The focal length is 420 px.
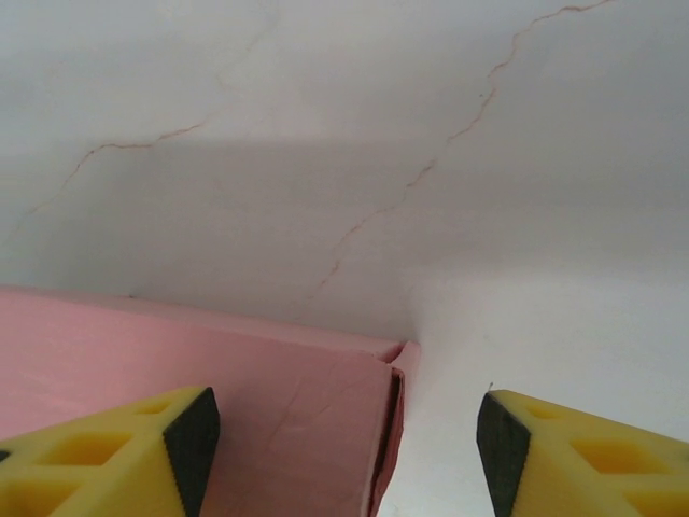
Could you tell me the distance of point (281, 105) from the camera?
0.22m

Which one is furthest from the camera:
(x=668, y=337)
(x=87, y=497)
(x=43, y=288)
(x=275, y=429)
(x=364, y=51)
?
(x=43, y=288)

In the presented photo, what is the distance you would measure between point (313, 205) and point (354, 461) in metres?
0.14

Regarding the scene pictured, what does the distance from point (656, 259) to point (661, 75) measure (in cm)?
8.0

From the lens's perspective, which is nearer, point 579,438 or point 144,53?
point 579,438

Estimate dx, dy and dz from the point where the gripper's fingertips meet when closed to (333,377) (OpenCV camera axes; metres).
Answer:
(-0.003, -0.006, 0.003)

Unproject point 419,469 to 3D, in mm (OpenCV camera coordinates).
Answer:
(34, 93, 186)

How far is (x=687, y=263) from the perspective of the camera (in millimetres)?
172

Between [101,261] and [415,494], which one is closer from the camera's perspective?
[415,494]

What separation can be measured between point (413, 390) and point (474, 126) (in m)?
0.12

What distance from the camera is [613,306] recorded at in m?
0.18

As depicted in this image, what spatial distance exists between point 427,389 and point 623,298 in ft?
0.30

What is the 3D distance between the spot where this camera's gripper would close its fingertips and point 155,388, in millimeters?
48

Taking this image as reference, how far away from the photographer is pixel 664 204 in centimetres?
17.6

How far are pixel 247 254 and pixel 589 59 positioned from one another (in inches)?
7.22

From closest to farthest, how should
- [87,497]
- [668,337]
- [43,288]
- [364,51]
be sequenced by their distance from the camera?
[87,497] → [668,337] → [364,51] → [43,288]

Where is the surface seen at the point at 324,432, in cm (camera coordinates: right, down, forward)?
(-0.4, 3.8, 9.2)

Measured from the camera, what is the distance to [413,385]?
0.618ft

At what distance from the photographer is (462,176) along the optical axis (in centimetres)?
19.5

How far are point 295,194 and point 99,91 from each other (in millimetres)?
138

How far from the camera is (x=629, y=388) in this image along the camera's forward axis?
172mm

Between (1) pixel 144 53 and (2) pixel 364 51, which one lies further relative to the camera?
(1) pixel 144 53

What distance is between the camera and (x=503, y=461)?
0.08m

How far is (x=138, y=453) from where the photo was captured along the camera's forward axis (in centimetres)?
6.4

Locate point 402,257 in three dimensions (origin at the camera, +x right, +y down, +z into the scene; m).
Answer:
(0.028, 0.000, 0.197)

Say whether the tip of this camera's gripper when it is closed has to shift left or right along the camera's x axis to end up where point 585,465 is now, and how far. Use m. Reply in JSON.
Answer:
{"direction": "right", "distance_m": 0.035}

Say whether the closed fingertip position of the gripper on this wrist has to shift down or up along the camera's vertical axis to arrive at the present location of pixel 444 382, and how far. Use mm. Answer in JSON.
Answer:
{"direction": "down", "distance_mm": 22}
